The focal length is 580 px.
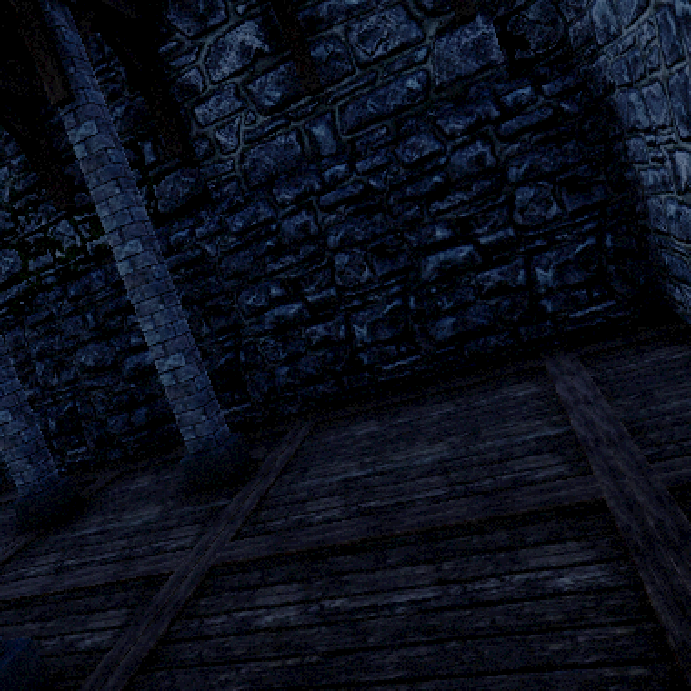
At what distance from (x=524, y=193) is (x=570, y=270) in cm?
99

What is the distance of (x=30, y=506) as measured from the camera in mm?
6573

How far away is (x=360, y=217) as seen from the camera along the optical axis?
7.22 metres

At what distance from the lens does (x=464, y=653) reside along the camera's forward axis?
8.81 ft

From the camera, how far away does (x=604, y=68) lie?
20.1 ft

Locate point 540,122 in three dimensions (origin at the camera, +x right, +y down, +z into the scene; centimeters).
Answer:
(210, -245, 661)

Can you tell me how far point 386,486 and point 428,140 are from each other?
4.25 m

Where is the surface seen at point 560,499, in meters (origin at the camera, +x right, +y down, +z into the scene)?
(1.26, 0.91, 3.66)

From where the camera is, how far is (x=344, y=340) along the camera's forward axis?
7483 millimetres

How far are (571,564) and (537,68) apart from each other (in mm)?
5800

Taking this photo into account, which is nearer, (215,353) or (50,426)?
(215,353)

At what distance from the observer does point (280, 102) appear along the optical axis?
7.44m

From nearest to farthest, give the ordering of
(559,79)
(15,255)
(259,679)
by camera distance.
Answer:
(259,679)
(559,79)
(15,255)

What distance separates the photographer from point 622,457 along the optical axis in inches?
155

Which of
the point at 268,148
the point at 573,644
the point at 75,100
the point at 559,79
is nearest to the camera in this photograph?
the point at 573,644

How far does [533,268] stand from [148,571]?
5.12 metres

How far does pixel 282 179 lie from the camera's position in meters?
7.62

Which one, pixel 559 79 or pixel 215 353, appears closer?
pixel 559 79

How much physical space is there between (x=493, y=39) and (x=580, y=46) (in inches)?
37.6

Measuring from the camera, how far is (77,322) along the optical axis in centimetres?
848

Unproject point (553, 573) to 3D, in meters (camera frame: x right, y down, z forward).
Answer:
(1.02, 1.13, 3.05)

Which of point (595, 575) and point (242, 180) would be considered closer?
point (595, 575)

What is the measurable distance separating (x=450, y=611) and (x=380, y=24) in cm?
657
